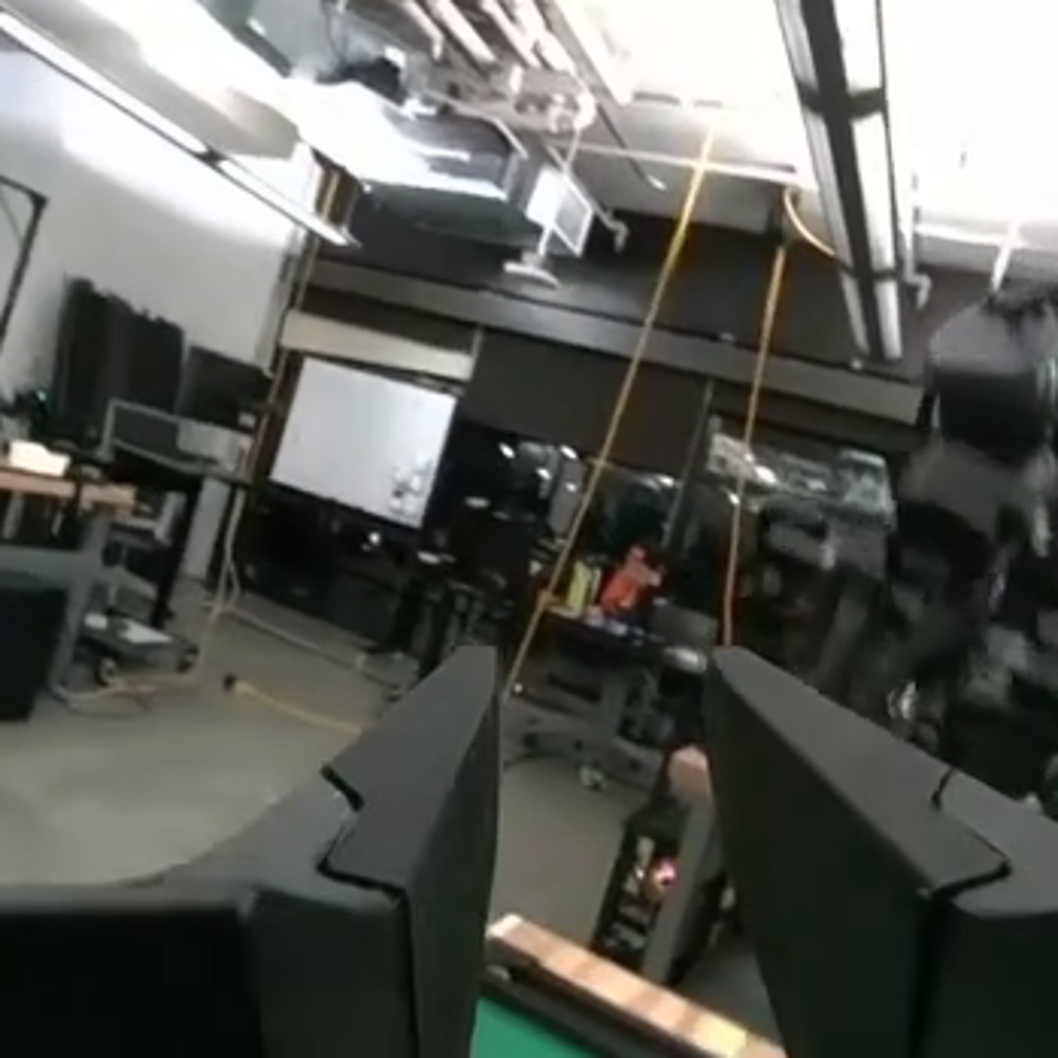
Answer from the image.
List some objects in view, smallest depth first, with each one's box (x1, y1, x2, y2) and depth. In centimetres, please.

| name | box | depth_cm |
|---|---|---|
| wooden workbench | [488, 916, 785, 1058] | 96.0 |
| orange object | [597, 546, 661, 615] | 445.6 |
| white projection screen | [270, 358, 458, 527] | 583.4 |

